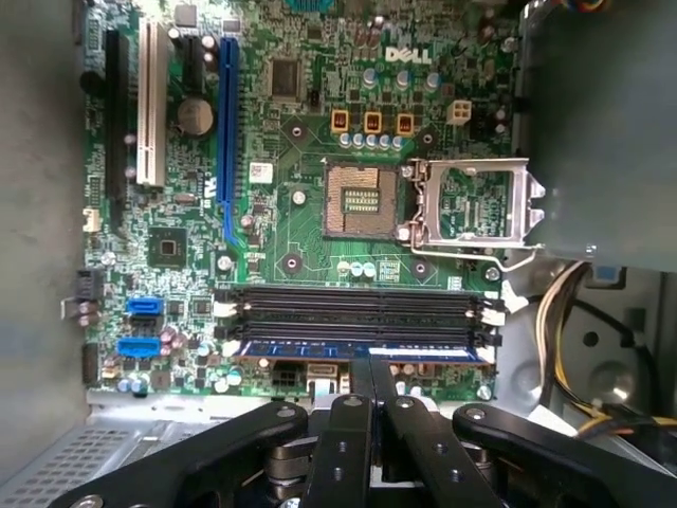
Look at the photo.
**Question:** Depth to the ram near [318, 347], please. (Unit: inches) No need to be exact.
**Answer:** about 9 in

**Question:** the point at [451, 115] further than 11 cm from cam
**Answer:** yes

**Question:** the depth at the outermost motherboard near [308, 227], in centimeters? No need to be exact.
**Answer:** about 24 cm

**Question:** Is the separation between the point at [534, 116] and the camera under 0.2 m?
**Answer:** no

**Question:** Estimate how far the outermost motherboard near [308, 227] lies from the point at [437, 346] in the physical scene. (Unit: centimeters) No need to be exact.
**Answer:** about 10 cm

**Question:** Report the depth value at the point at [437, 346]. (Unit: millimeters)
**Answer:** about 242 mm

